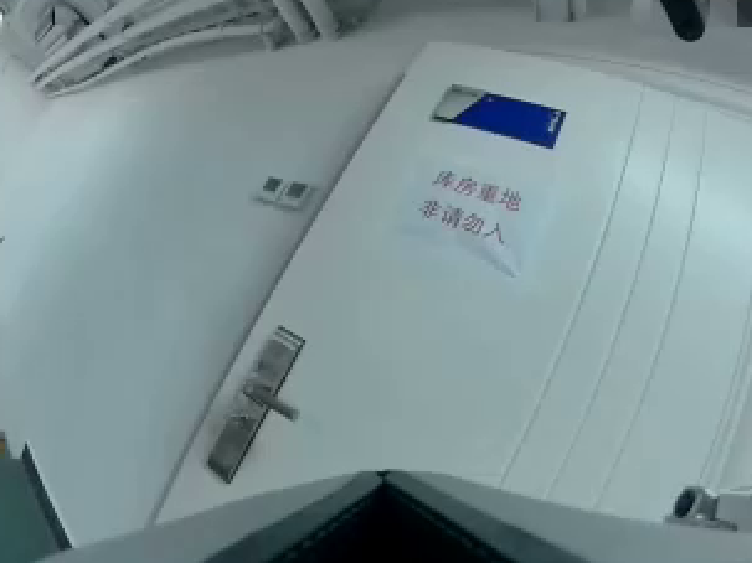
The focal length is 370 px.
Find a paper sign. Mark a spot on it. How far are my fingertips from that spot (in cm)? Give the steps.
Where the fingertips would meet: pixel (393, 469), depth ≈ 11.0 cm
Paper sign: pixel (480, 214), depth ≈ 72.9 cm
Forward = object depth − fingertip depth = 72.9 − 11.0 = 61.9 cm
Right of the fingertips ≈ 21.9 cm
Down from the fingertips ≈ -22.3 cm
Straight-line distance = √(forward² + right² + down²) = √(61.9² + 21.9² + (-22.3)²) = 69.3 cm
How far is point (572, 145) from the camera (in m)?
0.72
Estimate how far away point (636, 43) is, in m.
0.80
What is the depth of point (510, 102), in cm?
79.6
